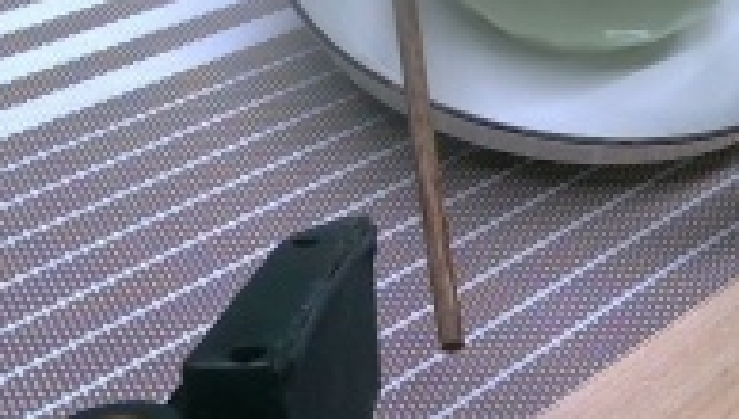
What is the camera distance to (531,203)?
0.223 m

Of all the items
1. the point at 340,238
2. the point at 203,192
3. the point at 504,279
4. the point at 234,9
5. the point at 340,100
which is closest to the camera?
the point at 340,238

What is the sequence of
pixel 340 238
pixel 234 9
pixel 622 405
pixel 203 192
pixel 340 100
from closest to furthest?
pixel 340 238 → pixel 622 405 → pixel 203 192 → pixel 340 100 → pixel 234 9

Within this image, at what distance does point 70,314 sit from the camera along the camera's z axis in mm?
210

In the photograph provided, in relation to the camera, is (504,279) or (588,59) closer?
(504,279)

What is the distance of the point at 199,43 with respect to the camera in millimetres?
273

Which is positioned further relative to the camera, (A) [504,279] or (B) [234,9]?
(B) [234,9]

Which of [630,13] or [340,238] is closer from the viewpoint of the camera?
[340,238]

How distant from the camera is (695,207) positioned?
0.218 metres

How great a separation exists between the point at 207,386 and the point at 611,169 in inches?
7.04

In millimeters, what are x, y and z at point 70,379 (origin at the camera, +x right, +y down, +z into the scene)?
(-65, 38, 198)

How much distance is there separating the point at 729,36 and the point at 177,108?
171 mm

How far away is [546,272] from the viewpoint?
207 millimetres

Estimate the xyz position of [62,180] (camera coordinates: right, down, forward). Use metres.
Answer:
(-0.080, -0.007, 0.238)

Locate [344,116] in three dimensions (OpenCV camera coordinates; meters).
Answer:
(-0.006, -0.027, 0.248)

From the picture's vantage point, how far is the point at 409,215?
0.223 m

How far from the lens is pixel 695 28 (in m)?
0.254

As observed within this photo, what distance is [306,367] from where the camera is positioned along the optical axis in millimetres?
76

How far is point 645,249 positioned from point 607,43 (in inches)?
2.40

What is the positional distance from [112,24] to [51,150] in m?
0.055

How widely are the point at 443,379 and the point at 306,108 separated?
0.098 m

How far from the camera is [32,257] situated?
0.222 metres

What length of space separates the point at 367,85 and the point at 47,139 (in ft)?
0.304
